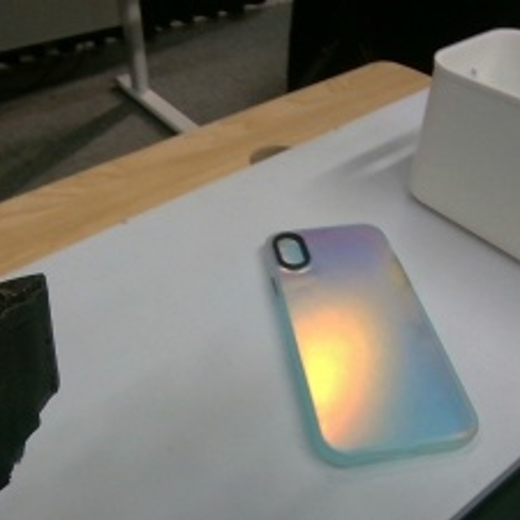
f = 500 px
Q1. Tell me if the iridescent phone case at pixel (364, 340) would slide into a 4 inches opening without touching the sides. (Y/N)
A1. Y

